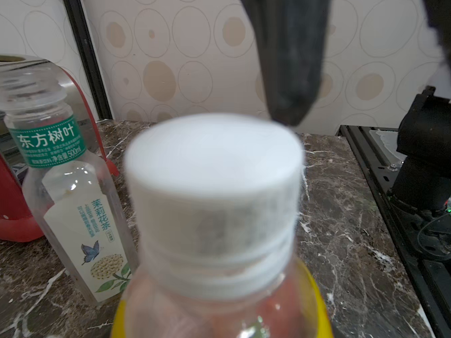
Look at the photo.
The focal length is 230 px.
TCP to the green label at (50, 145), side/vertical/depth components (millimeters)? A rough figure will do. Say it as you would aloud.
Left by one hundred eighteen millimetres, up by forty millimetres, forward by eighty-eight millimetres
Quick check: fingertips to the bottle at (70, 194), along the approach axis, how far (millimeters)? A rough figure will do. Say it as you would aloud.
Eighty-five millimetres
side-to-side offset of the bottle at (70, 194) from fingertips
Give it in millimeters. A rough figure will do. Say it as you would aloud.
Left by one hundred thirteen millimetres
